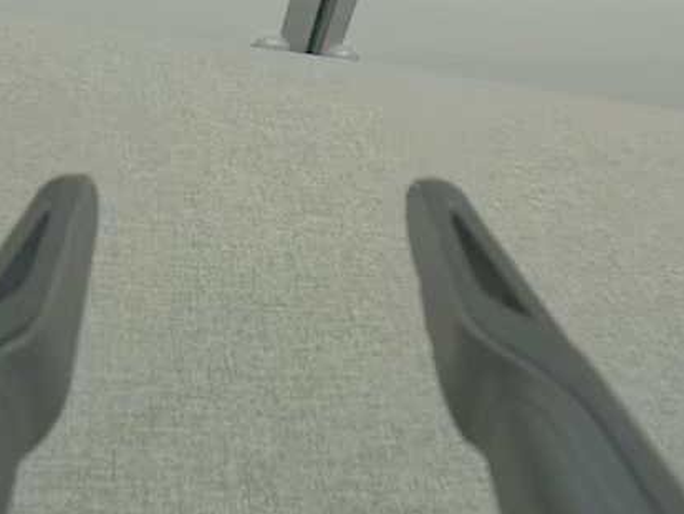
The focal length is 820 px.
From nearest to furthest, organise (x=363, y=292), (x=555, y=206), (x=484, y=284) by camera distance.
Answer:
(x=484, y=284)
(x=363, y=292)
(x=555, y=206)

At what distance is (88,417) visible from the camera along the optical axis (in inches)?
8.77

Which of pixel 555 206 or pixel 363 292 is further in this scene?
pixel 555 206

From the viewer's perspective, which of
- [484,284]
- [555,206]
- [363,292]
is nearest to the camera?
[484,284]

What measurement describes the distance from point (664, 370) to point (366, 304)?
0.354 ft

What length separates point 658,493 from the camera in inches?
2.76

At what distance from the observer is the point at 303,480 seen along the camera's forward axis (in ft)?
0.748

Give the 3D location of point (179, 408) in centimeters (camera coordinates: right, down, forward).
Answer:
(-4.6, 4.2, 23.3)

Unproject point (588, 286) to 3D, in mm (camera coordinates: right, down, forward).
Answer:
(95, 10, 325)

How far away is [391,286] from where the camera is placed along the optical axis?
294mm

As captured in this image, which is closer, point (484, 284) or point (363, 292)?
point (484, 284)

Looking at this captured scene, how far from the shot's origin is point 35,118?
32.0cm

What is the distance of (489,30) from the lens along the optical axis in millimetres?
782

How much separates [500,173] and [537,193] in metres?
0.019

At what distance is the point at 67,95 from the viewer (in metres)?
0.341

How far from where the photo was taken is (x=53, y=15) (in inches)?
27.01

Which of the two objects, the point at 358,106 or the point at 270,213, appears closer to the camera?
the point at 270,213

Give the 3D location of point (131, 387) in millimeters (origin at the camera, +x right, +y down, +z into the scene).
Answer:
(-60, 37, 233)

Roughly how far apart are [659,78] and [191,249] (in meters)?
0.708

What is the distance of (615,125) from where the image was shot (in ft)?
1.524

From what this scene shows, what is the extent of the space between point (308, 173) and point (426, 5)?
47.5 centimetres

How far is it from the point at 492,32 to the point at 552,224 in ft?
1.578

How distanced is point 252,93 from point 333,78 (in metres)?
0.054
